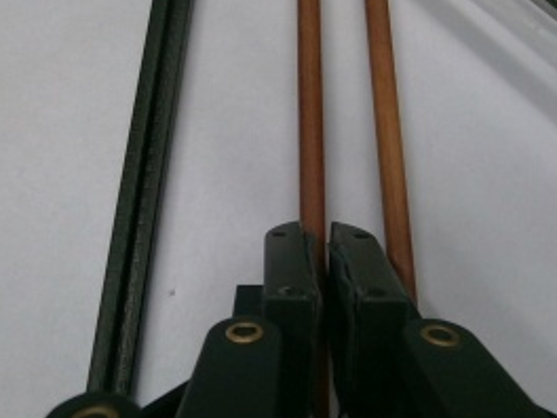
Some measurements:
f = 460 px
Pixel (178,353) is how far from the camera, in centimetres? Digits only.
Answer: 10.4
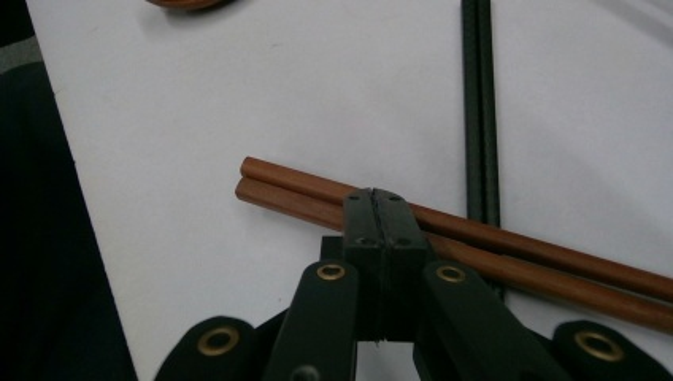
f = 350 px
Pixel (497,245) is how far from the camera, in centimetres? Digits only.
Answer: 9.1
